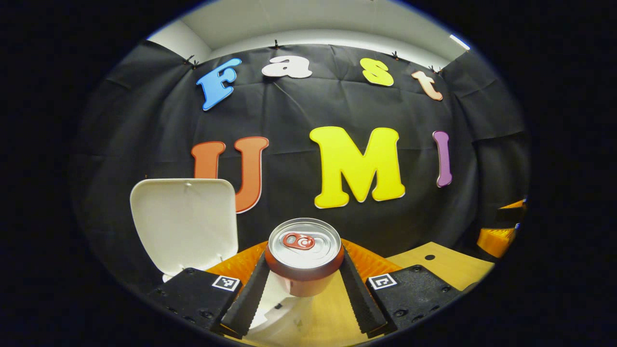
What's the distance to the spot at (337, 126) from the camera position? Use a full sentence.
The spot at (337, 126) has a depth from the camera of 49.1 centimeters.
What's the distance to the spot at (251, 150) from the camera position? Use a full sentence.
Relative to the camera, the spot at (251, 150) sits at a depth of 47.9 centimeters.
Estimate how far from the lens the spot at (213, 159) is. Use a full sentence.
The picture puts the spot at (213, 159) at a depth of 46.4 centimeters.
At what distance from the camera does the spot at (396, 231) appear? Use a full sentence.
The camera is separated from the spot at (396, 231) by 48.0 centimeters.
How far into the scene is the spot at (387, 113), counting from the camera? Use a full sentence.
The distance from the camera to the spot at (387, 113) is 50.3 centimeters.
